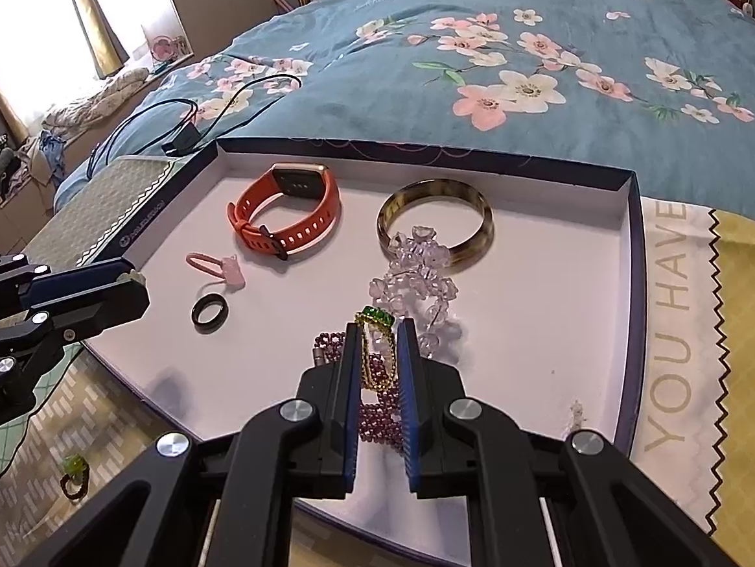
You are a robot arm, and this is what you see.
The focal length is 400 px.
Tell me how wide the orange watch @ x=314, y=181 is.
6.6 centimeters

